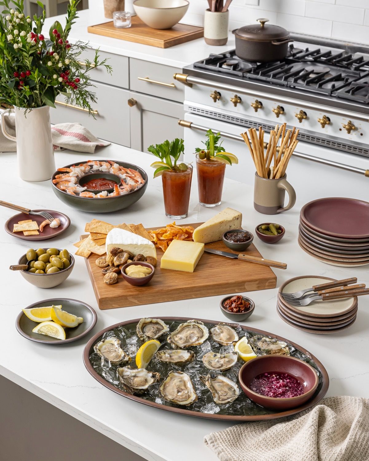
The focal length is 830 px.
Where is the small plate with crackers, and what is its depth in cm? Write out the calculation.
Location: (33, 226)
Edge pixels: (4, 227), (70, 223)
Size in the image = √((70 − 4)² + (227 − 223)²) = 66 px
Actual size ≈ 18.2 cm
Distance from the camera = focal length × actual size / size in the image = 830 × 18.2 / 66 = 228.9 cm
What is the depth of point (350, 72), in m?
3.35
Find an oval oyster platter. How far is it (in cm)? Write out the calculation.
Location: (192, 368)
Edge pixels: (83, 357), (328, 383)
Size in the image = √((328 − 83)² + (383 − 357)²) = 246 px
Actual size ≈ 53.1 cm
Distance from the camera = focal length × actual size / size in the image = 830 × 53.1 / 246 = 179.2 cm
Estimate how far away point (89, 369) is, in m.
1.78
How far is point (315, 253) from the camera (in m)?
2.20
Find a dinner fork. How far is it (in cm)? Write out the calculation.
Location: (318, 288)
Edge pixels: (283, 297), (356, 279)
Size in the image = √((356 − 283)² + (297 − 279)²) = 75 px
Actual size ≈ 18.2 cm
Distance from the camera = focal length × actual size / size in the image = 830 × 18.2 / 75 = 201.4 cm
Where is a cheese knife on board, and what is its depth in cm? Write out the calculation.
Location: (248, 258)
Edge pixels: (205, 249), (286, 266)
Size in the image = √((286 − 205)² + (266 − 249)²) = 83 px
Actual size ≈ 21.2 cm
Distance from the camera = focal length × actual size / size in the image = 830 × 21.2 / 83 = 212.0 cm
